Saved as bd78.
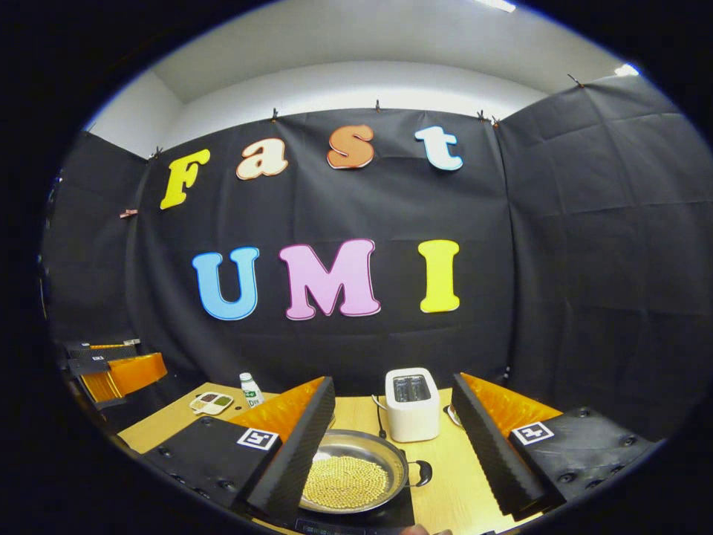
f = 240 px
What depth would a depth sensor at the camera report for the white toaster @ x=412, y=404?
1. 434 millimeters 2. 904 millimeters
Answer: 1
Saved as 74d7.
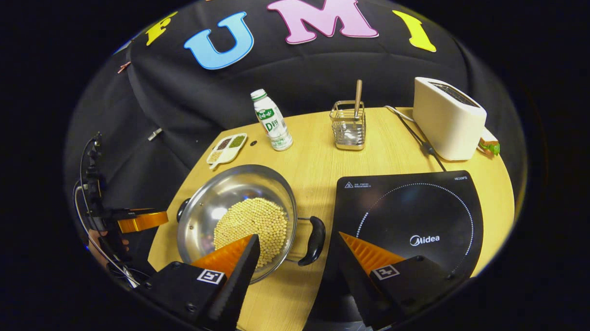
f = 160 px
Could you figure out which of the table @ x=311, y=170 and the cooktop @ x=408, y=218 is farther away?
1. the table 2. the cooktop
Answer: 1
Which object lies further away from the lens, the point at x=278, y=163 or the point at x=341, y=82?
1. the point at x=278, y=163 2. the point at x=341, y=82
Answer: 2
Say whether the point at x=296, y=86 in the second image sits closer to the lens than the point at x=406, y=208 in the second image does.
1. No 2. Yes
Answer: 1
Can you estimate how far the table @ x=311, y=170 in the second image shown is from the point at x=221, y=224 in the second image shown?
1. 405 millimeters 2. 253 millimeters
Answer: 2
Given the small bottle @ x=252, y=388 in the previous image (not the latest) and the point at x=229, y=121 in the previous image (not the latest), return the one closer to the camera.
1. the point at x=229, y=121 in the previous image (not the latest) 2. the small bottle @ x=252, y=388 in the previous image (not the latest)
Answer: 2
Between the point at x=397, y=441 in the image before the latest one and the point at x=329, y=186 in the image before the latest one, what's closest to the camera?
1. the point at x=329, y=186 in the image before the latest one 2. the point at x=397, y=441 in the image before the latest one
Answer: 2
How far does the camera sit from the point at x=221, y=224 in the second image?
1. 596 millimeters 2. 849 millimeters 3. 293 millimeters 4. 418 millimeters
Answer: 3
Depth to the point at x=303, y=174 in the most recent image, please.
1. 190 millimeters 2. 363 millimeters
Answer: 2
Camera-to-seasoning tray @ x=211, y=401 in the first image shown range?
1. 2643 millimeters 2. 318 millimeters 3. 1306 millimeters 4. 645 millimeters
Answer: 4
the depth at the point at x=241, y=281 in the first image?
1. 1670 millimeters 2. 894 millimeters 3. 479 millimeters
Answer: 2
